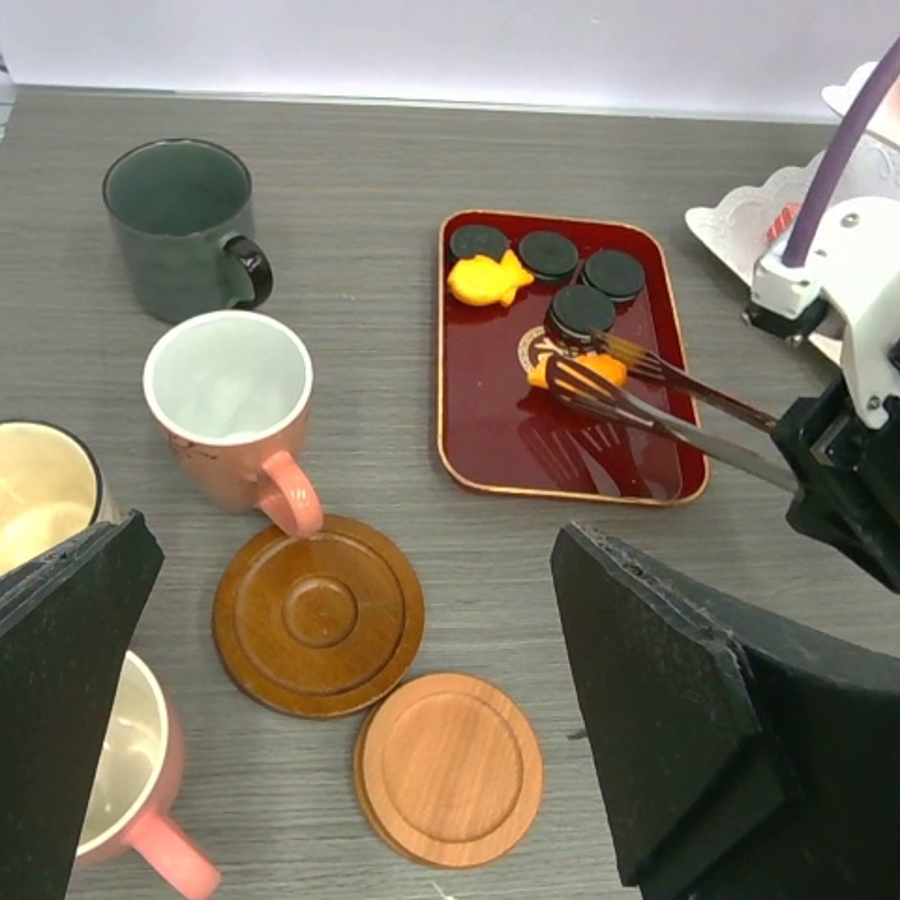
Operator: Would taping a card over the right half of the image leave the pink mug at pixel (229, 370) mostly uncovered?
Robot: yes
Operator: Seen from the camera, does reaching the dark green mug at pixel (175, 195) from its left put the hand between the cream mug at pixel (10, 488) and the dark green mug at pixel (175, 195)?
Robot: yes
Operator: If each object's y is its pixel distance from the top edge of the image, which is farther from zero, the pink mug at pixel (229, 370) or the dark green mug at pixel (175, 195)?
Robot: the pink mug
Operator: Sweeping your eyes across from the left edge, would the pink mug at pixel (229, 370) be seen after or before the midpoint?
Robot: before
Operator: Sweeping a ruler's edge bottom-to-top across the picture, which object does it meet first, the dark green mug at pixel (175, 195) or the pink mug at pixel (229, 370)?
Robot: the pink mug
